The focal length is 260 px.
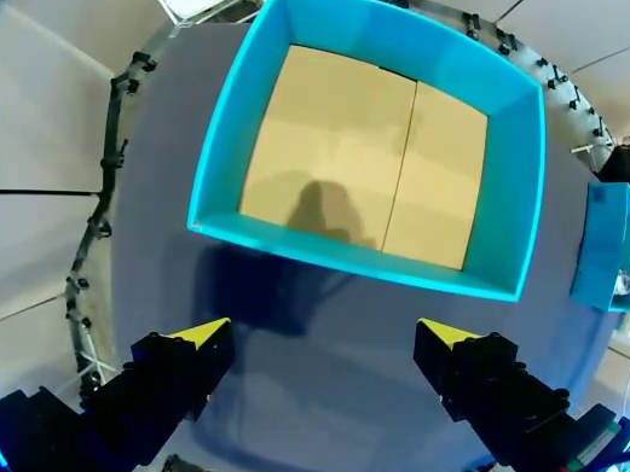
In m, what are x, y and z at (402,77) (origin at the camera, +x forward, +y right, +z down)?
(0.329, 0.135, -0.248)

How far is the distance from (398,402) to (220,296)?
1.240ft

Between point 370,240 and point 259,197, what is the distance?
168 mm

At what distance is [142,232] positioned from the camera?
354 mm

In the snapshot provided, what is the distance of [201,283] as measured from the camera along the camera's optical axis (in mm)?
364

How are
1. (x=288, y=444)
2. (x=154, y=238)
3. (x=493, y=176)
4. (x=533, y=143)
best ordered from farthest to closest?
(x=288, y=444), (x=154, y=238), (x=493, y=176), (x=533, y=143)

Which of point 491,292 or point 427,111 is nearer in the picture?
point 491,292

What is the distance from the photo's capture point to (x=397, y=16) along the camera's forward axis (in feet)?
0.662

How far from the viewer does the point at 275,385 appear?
1.266 ft

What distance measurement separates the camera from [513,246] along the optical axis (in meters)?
0.254

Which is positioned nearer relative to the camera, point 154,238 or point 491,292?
point 491,292

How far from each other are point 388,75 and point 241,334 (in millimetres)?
470

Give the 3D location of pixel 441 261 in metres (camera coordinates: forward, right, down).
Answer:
(0.363, 0.197, 0.041)

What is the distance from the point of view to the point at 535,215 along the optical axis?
0.720ft

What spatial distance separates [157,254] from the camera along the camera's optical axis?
35.8cm

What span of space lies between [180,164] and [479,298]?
54.5cm

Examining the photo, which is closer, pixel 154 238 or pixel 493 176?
pixel 493 176

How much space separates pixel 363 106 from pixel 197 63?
0.290 metres

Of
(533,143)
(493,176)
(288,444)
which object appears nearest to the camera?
(533,143)

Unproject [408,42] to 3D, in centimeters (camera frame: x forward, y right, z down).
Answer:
(24.2, 11.7, -24.8)

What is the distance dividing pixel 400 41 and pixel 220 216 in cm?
31.4

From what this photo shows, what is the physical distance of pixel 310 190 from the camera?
349mm

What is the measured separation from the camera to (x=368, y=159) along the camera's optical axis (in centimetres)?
34.5
